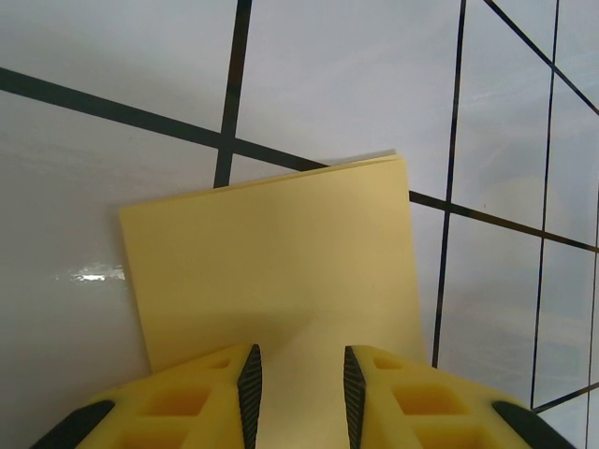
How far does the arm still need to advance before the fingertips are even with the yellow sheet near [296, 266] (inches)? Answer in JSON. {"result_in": 0.8}
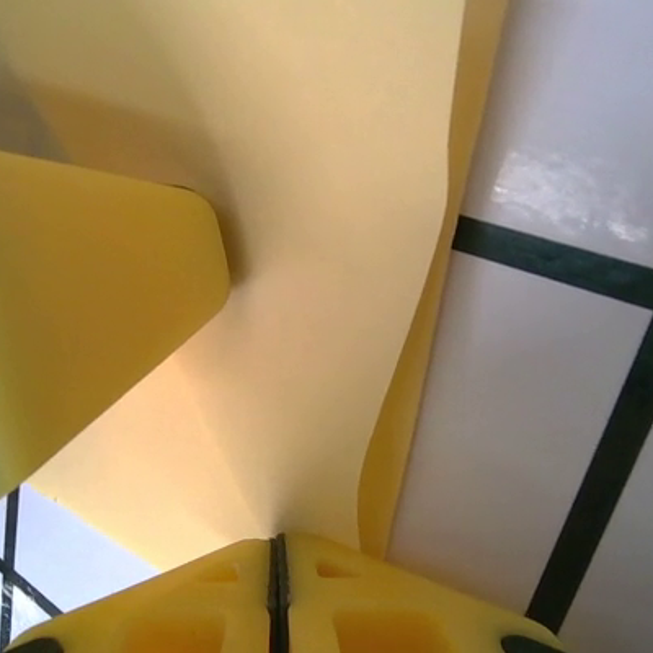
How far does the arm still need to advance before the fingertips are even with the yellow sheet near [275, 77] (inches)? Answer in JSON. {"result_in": 0.7}
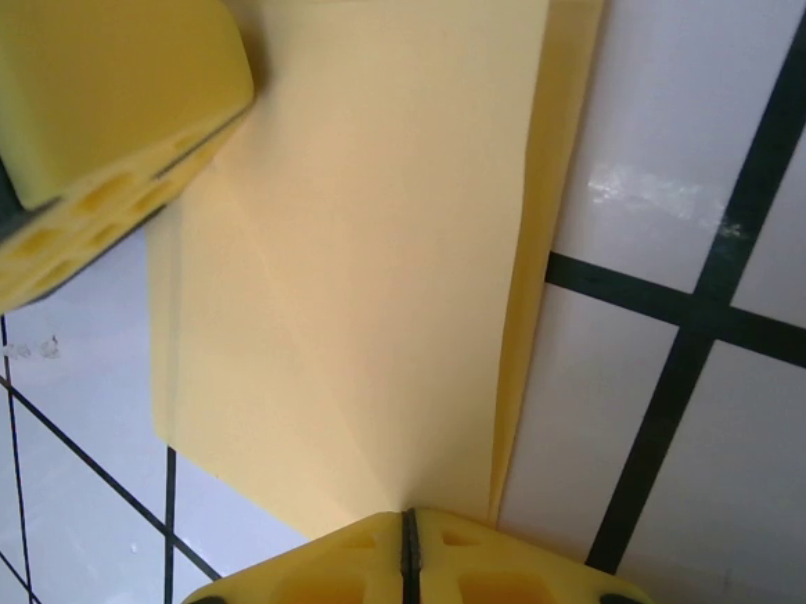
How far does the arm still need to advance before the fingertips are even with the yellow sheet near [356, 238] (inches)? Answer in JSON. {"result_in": 0.7}
